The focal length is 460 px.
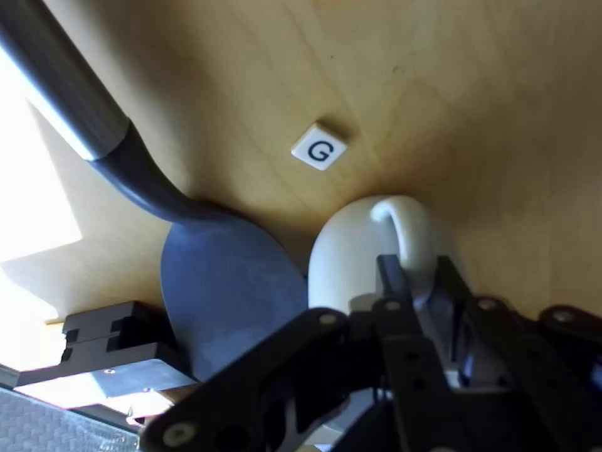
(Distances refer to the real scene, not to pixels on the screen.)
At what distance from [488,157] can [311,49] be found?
99mm

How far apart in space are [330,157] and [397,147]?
3.1cm

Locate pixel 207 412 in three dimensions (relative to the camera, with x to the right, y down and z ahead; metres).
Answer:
(-0.018, 0.036, 0.089)

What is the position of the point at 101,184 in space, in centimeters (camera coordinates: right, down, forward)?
(-9.2, -1.9, 22.2)

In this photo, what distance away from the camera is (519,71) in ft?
0.568

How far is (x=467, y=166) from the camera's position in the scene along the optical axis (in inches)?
8.41

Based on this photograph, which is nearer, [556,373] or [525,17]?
[556,373]

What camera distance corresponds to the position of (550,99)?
18.4cm

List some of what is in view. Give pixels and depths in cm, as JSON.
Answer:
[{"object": "mug", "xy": [340, 251], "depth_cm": 20.2}, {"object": "grey spatula", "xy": [224, 283], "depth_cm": 25.3}]

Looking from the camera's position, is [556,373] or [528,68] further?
[528,68]

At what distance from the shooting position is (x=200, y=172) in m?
0.213

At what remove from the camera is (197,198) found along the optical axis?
8.92 inches

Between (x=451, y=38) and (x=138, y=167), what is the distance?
0.124 metres

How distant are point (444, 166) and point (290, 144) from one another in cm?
7.4

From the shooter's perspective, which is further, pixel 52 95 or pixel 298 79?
pixel 298 79

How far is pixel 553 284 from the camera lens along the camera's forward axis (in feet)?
1.002

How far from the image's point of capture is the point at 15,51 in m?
0.132

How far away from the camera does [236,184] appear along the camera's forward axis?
219mm
